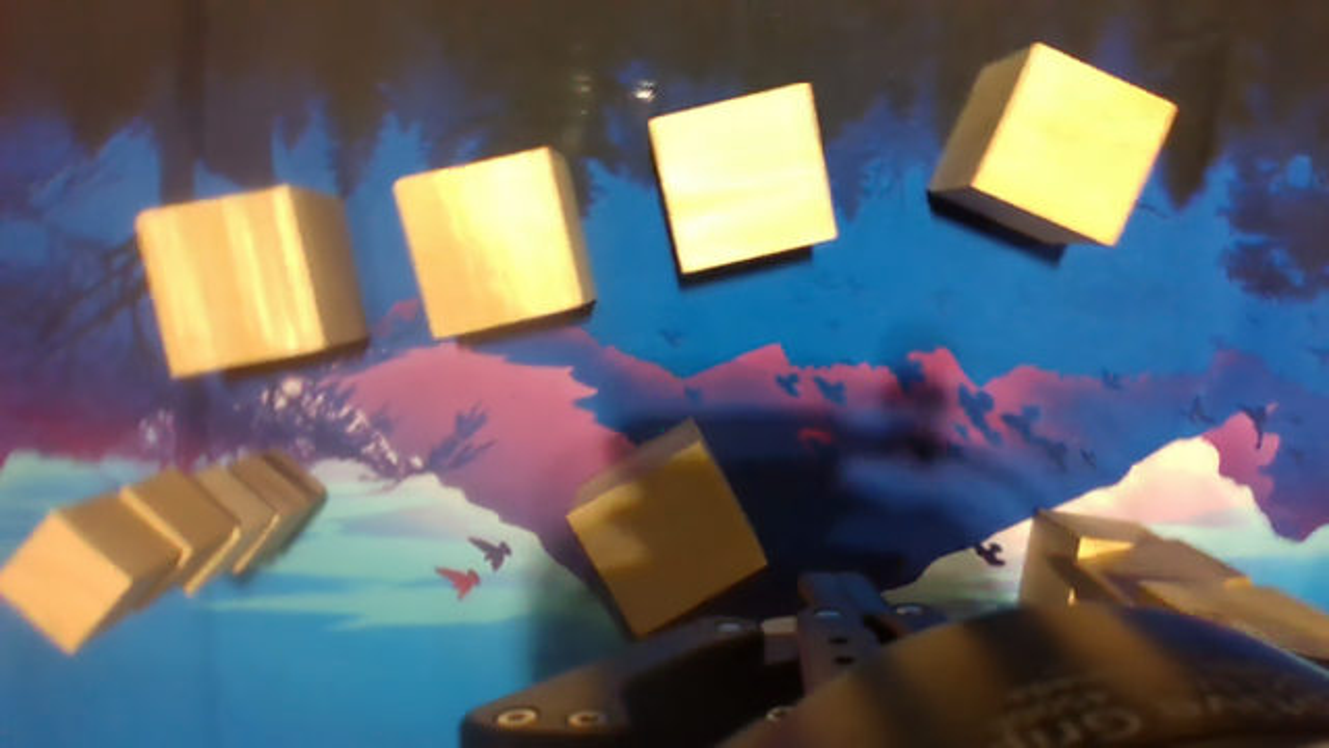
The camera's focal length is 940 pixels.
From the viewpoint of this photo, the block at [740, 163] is 35 centimeters away.
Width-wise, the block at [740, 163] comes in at 6 centimeters.
